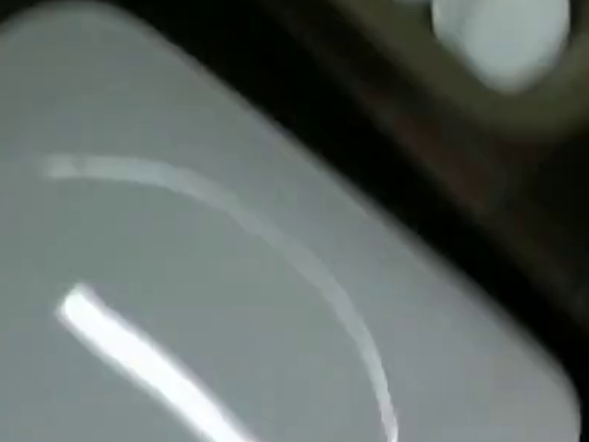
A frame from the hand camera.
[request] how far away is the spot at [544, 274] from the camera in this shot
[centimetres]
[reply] About 47.4 cm
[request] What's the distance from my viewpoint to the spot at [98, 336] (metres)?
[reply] About 0.428 m
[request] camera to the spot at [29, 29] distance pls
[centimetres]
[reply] About 43.6 cm
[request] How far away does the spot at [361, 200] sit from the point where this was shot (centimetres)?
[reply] About 45.8 cm
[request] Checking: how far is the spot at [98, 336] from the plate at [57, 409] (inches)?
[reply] About 1.0 in
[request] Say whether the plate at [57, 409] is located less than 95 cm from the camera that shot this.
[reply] Yes
